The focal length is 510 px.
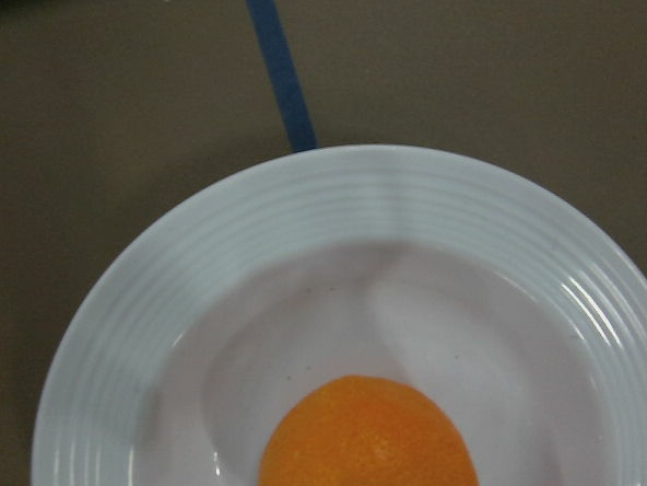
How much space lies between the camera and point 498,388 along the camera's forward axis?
0.19 meters

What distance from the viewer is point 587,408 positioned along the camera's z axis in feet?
0.58

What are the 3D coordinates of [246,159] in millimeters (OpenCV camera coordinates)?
(-29, -31, 190)

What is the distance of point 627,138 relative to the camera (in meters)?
0.19

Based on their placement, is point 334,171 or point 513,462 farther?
point 513,462

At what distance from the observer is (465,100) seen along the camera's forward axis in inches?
7.51

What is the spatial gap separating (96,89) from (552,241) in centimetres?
16.9

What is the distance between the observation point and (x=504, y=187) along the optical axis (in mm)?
164

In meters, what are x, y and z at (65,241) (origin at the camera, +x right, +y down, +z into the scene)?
(-0.096, -0.001, 0.189)

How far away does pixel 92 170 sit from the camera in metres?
0.19

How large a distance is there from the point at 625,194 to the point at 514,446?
0.10 metres

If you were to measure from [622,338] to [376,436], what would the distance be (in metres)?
0.09

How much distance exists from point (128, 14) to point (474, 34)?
127 millimetres

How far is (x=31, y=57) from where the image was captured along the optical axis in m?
0.18

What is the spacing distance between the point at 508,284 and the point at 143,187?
0.444 ft

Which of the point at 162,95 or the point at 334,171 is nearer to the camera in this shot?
the point at 334,171

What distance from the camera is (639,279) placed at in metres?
0.17

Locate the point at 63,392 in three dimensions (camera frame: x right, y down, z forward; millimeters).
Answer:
(-82, 47, 160)

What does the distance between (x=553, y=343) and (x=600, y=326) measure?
16 mm

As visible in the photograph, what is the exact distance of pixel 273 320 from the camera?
0.18 meters
